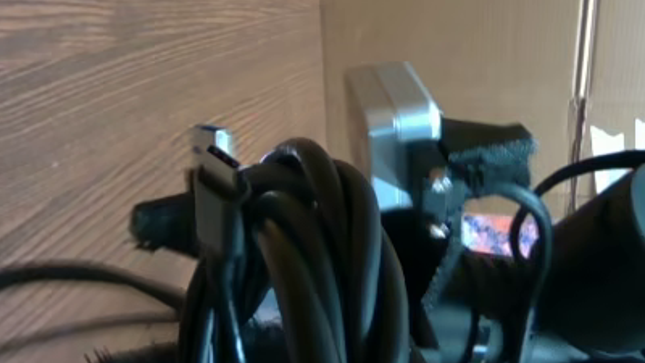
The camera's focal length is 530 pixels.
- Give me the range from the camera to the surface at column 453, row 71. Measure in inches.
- About 34.1 inches.
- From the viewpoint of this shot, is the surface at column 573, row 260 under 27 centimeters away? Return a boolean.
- True
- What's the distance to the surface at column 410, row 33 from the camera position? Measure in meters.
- About 0.861 meters.
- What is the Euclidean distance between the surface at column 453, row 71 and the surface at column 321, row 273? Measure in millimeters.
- About 835 millimeters.
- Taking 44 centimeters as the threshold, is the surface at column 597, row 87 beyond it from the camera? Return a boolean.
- True
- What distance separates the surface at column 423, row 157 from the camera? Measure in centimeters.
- About 16.4 centimeters.
